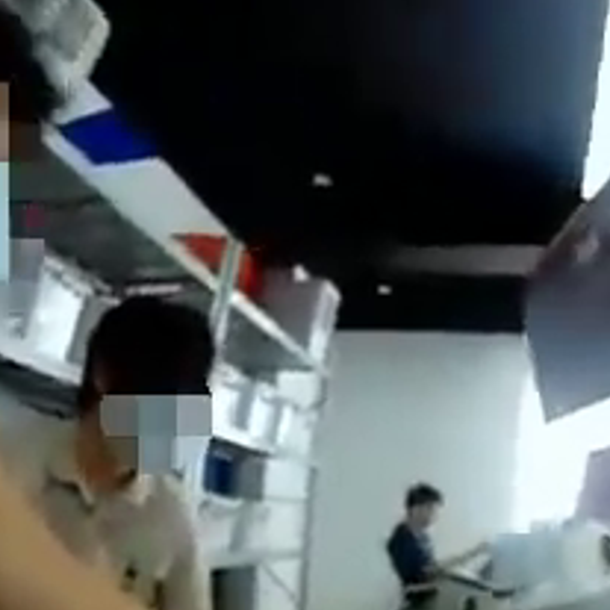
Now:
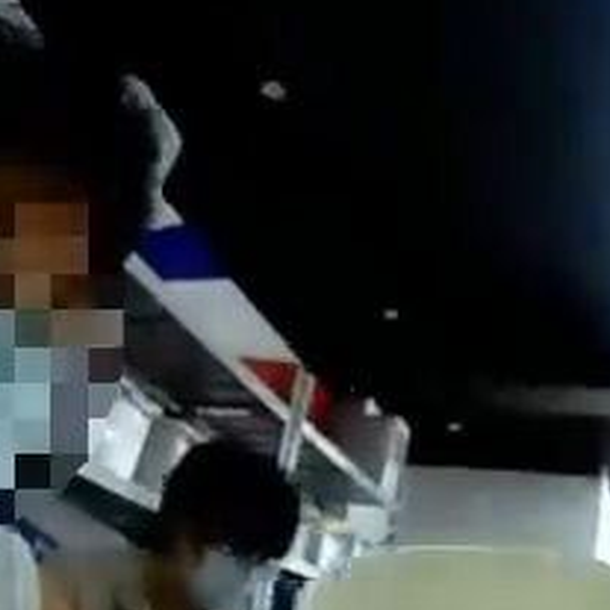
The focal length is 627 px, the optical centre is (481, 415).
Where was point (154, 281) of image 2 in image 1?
[85, 166]
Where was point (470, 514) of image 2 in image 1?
[401, 376]
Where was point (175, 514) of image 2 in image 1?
[108, 377]
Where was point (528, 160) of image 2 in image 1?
[454, 24]
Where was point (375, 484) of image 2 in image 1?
[304, 349]
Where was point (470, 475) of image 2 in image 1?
[398, 338]
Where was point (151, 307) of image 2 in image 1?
[81, 190]
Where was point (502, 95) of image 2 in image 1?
out of view
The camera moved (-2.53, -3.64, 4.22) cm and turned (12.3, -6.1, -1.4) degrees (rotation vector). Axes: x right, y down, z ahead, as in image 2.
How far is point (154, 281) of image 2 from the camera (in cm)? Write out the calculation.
In image 1: (85, 166)
Lens distortion: too large to triangulate
Depth ≈ 159.2 cm
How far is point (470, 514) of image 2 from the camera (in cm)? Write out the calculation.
In image 1: (401, 376)
Lens distortion: small
Without the rotation = (401, 376) rotated by (-12.3, 6.1, 1.4) degrees = (467, 510)
Shift in y = 510 − 514 = -4 px, too small to triangulate
Depth ≈ 523.6 cm
